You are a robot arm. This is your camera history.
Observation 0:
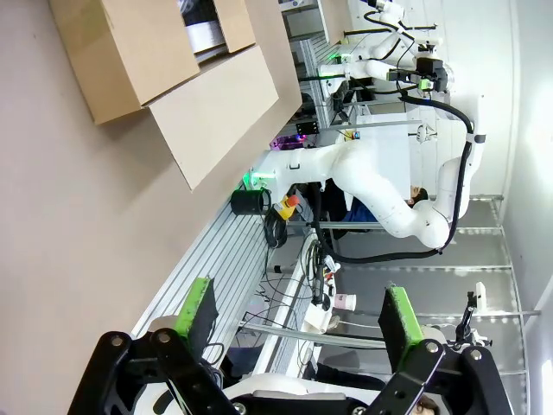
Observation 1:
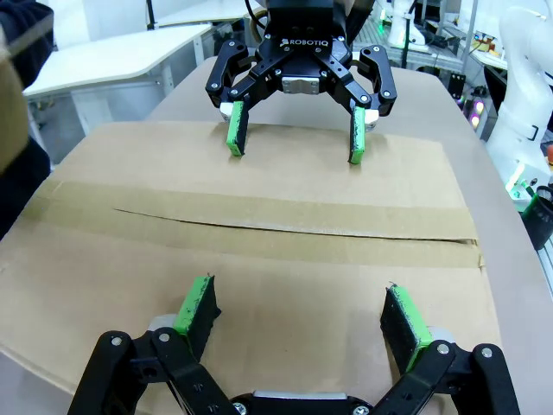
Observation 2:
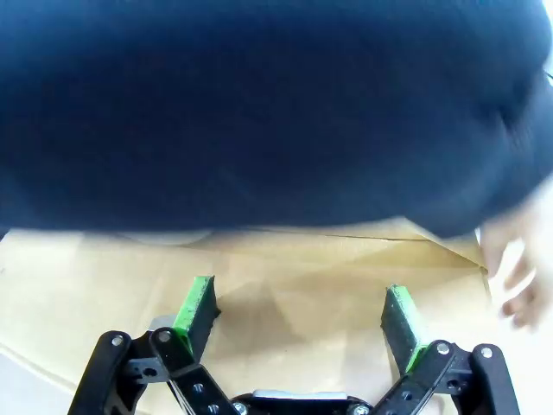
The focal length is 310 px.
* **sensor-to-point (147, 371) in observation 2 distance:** 95 millimeters.
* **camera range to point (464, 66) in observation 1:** 1197 millimeters.
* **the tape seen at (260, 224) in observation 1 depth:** 204 millimeters.
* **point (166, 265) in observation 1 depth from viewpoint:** 179 millimeters.
